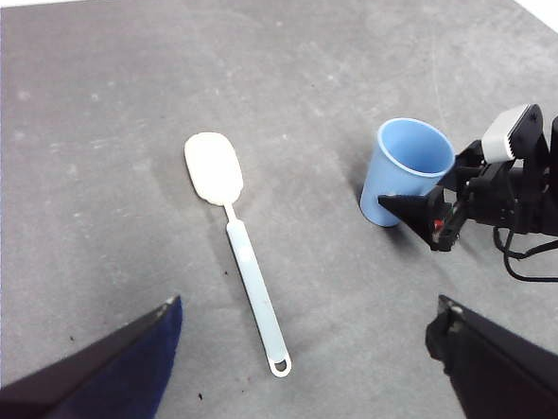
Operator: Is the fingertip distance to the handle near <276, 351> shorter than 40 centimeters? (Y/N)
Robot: Y.
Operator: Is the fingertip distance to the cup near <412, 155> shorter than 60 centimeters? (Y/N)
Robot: Y.
